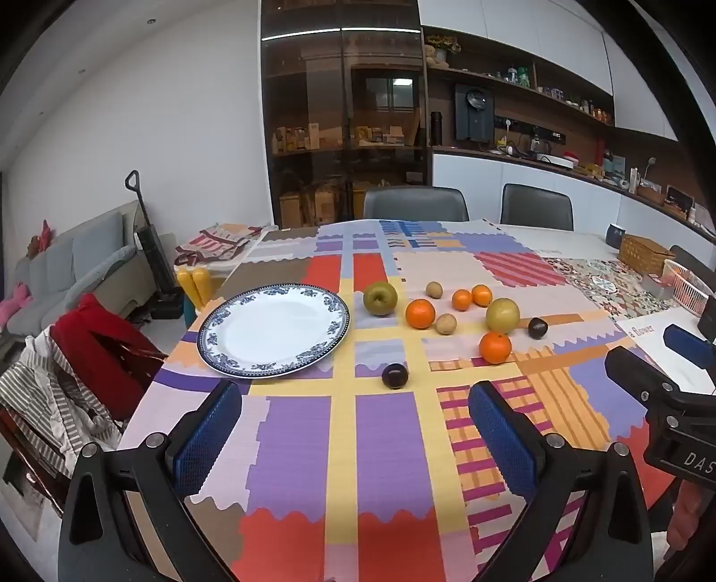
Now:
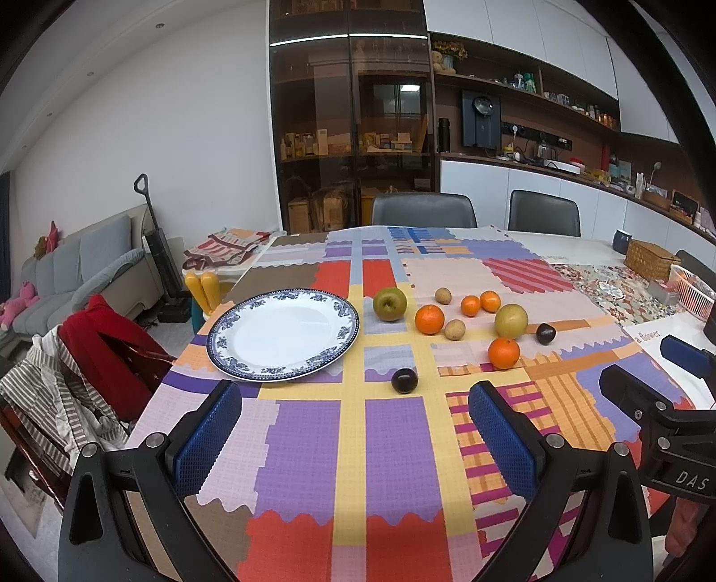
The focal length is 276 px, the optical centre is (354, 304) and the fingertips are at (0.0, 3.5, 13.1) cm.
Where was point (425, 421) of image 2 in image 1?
[416, 416]
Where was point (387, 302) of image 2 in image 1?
[378, 296]
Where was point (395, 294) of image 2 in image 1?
[385, 289]
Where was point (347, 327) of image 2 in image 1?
[337, 321]
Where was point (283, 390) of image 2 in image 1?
[273, 386]
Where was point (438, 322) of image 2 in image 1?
[429, 316]
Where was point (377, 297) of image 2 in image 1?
[367, 291]
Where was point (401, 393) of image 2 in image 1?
[392, 388]
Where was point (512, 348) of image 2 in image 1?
[504, 343]
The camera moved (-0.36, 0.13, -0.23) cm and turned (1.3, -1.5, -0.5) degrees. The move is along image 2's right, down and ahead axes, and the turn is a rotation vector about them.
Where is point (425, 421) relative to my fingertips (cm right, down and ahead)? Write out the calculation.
Same point in image 1: (416, 416)
Lens distortion: small
Corrected for the turn = (416, 416) rotated by (-1.3, 1.5, 0.5) degrees = (423, 425)
Shift in y = 425 − 421 = 4 px, too small to triangulate
Depth ≈ 24.5 cm
Right of the camera ≈ 6.9 cm
Down from the camera ≈ 11.3 cm
From the fingertips = (right, down, depth) − fingertips = (6.9, 11.3, 24.5) − (0.0, 3.5, 13.1) = (6.9, 7.8, 11.4) cm
Between the fingers? no
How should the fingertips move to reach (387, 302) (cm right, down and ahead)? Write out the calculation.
Same point in image 1: (378, 296)
Lens distortion: small
Corrected for the turn = (378, 296) rotated by (-1.3, 1.5, 0.5) degrees = (385, 302)
Shift in x = 385 − 387 = -2 px, too small to triangulate
Depth ≈ 37.7 cm
Right of the camera = (x − centre x) × depth ÷ focal length = (387 − 354) × 37.7 ÷ 276 = 4.5 cm
Down from the camera = (y − centre y) × depth ÷ focal length = (302 − 304) × 37.7 ÷ 276 = -0.3 cm
From the fingertips = (right, down, depth) − fingertips = (4.5, -0.3, 37.7) − (0.0, 3.5, 13.1) = (4.5, -3.8, 24.6) cm
Between the fingers? no
